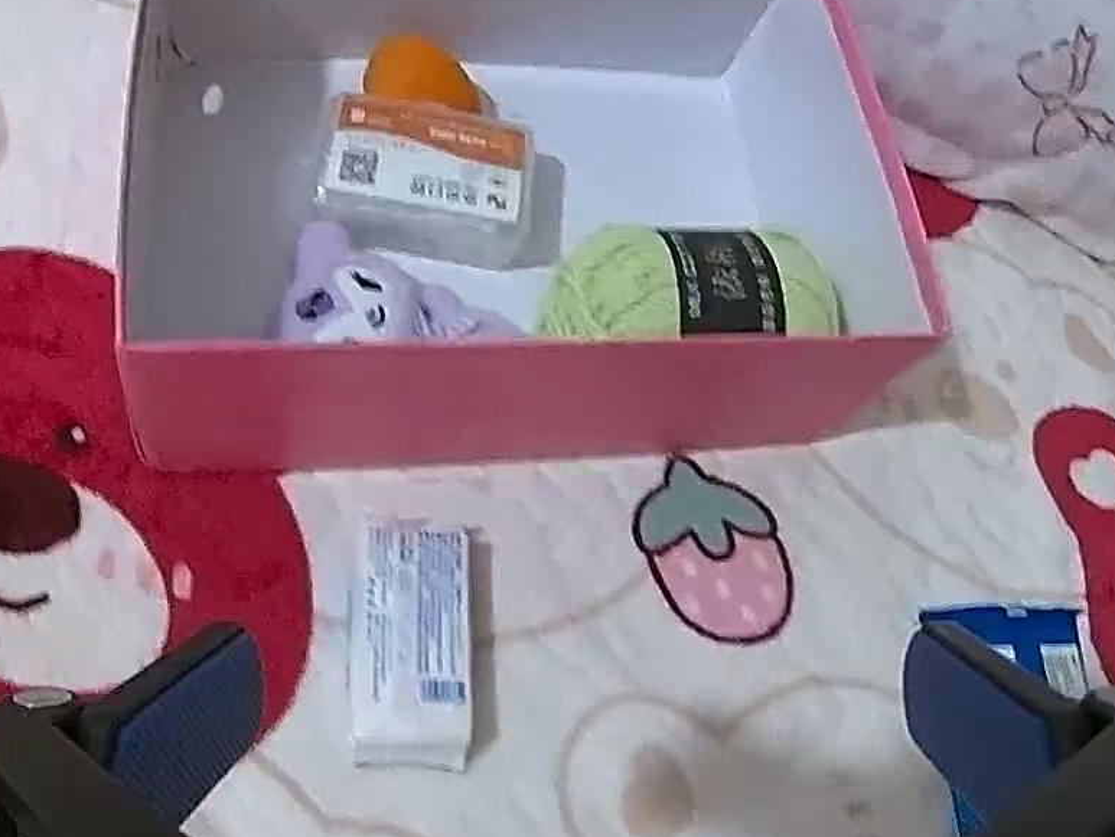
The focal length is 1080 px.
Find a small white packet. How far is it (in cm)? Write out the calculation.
Location: (411, 590)
Edge pixels: (410, 521), (410, 764)
Apparent size = 764 - 521 = 243 px
True size ≈ 9.0 cm
Distance = focal length * true size / apparent size = 1080 * 9.0 / 243 = 40.0 cm
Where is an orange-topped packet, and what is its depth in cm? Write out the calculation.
Location: (434, 181)
Edge pixels: (324, 160), (527, 198)
Apparent size = sqrt((527 - 324)^2 + (198 - 160)^2) = 207 px
True size ≈ 8.7 cm
Distance = focal length * true size / apparent size = 1080 * 8.7 / 207 = 45.4 cm
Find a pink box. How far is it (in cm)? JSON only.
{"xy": [684, 69], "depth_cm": 53.9}
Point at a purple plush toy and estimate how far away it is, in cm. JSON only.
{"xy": [346, 290], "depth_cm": 40.9}
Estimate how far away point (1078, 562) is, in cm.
48.2
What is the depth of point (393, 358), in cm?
33.1
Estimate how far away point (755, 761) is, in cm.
40.3
